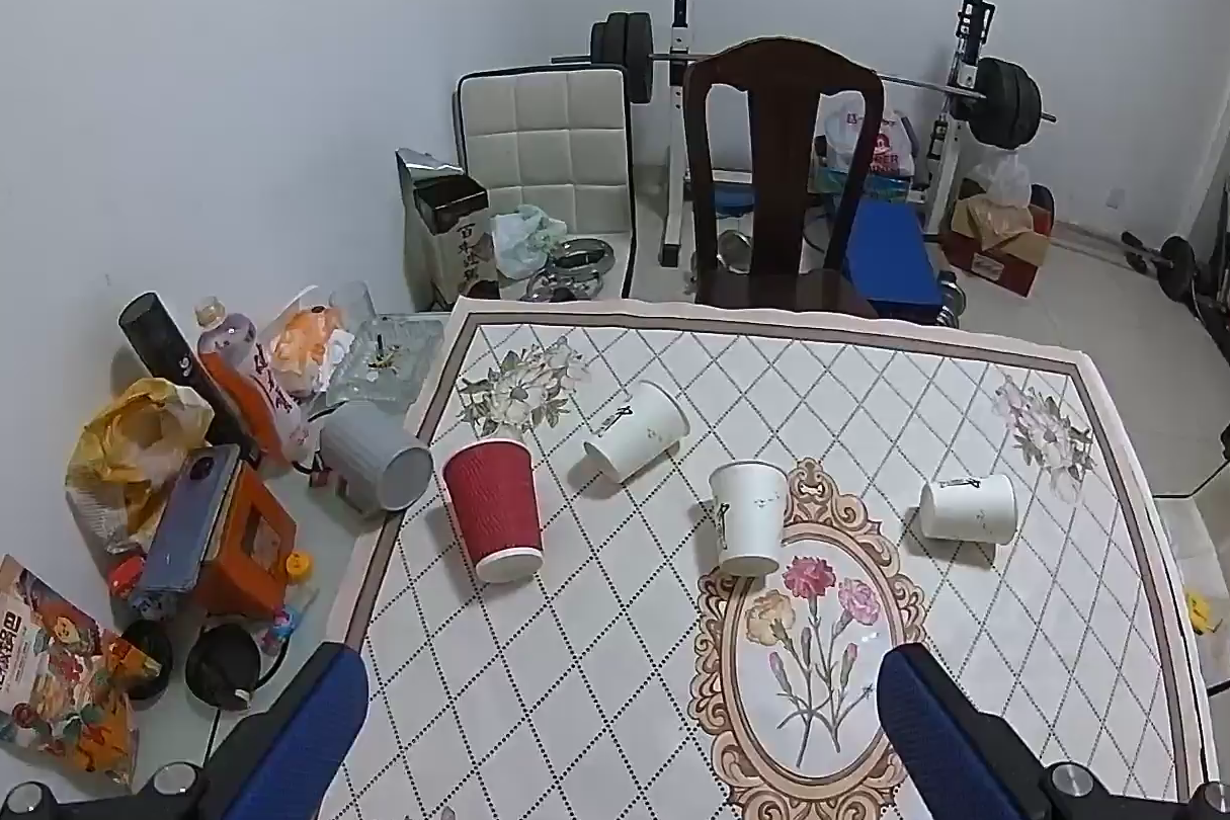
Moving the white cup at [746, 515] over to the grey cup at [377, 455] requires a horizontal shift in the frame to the left.
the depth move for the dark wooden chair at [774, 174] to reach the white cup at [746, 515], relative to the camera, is closer
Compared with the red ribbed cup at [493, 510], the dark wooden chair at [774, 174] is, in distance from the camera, farther.
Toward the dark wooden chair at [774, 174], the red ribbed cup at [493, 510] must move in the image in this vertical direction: up.
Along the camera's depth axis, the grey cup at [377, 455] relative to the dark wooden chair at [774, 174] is closer.
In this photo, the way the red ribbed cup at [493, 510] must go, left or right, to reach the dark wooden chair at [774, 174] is right.
